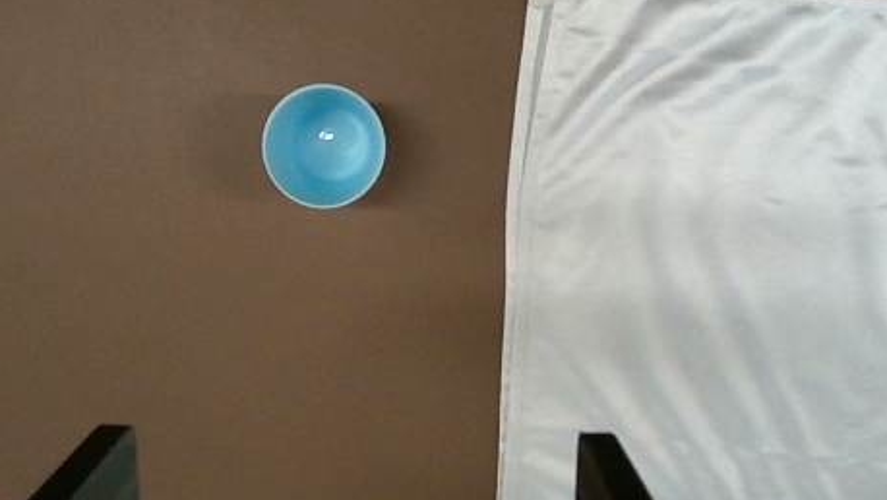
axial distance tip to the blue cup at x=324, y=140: 38 cm
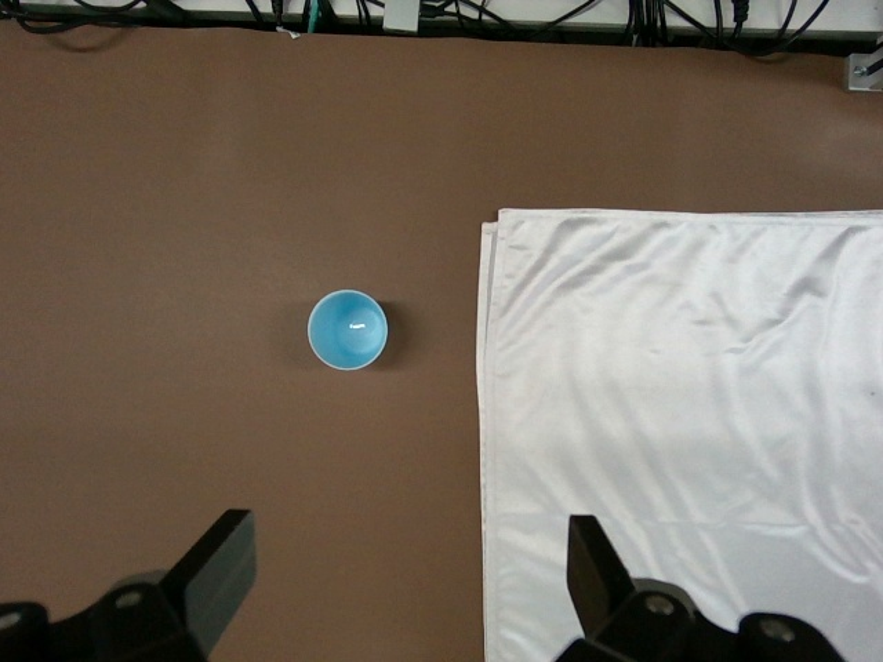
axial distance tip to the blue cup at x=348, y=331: 43 cm
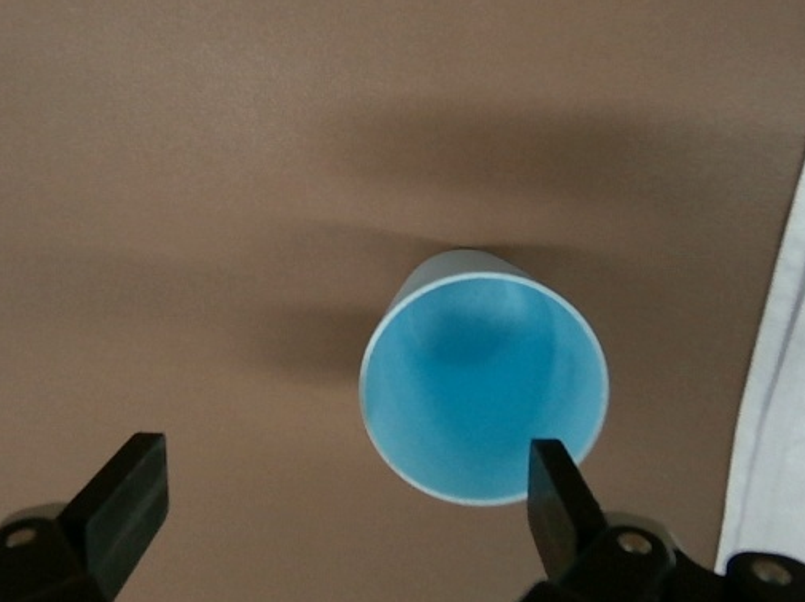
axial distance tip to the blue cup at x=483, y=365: 11 cm
